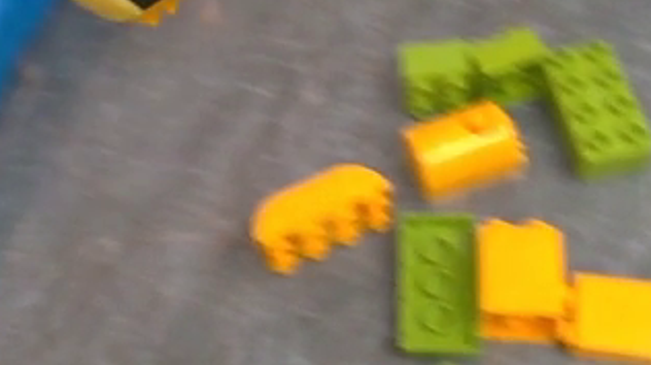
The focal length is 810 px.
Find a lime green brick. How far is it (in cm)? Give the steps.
Location: (596, 106)
Endpoints: (561, 123), (634, 96)
Apparent size = √((634 − 561)² + (123 − 96)²) = 78 px
True size ≈ 3.5 cm
Depth = focal length × true size ÷ apparent size = 810 × 3.5 ÷ 78 = 36.3 cm
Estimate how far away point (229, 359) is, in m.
0.366
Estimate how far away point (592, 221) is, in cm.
36.3
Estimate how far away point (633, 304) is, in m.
0.326
